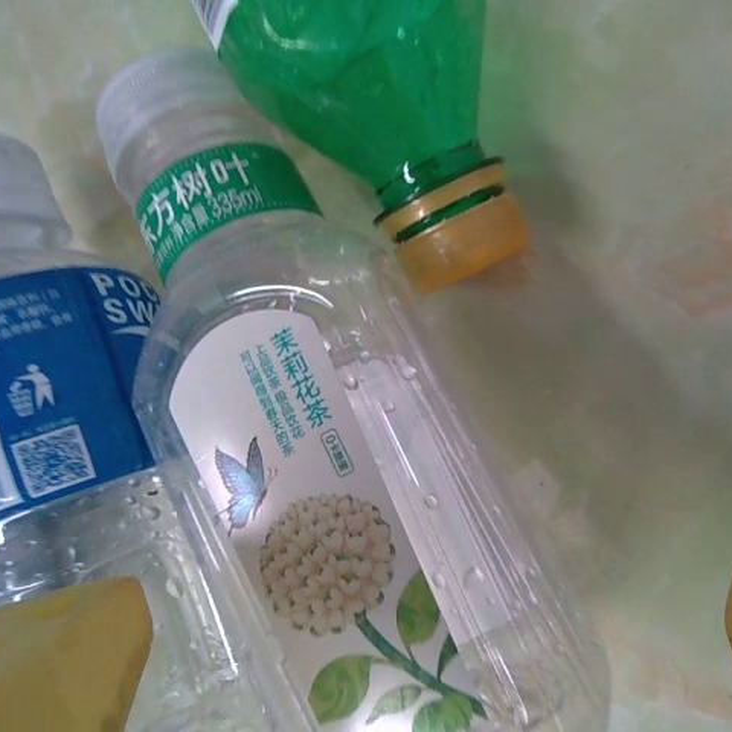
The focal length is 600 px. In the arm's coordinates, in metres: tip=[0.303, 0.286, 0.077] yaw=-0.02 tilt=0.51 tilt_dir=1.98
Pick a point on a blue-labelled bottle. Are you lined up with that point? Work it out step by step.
Blue-labelled bottle: at (25, 397)
Spot straight below the gripper: (436, 599)
Error right in the picture ≈ -0.082 m
Error up in the picture ≈ 0.033 m
Picture right, in the arm's axes = (cos(yaw), sin(yaw)) = (cos(-0.02), sin(-0.02)) = (1.000, -0.020)
Picture up, in the arm's axes = (-sin(yaw), cos(yaw)) = (0.020, 1.000)
Move = error right × picture right + error up × picture up = -0.082 × (1.000, -0.020) + 0.033 × (0.020, 1.000) = (-0.081, 0.035) m
Goal = tip + move = (0.303, 0.286) + (-0.081, 0.035) = (0.222, 0.321) m
Length of the move = √((-0.081)² + 0.035²) = 0.088 m
Lined up (within 0.02 m)? 0.088 ≥ 0.02, so no
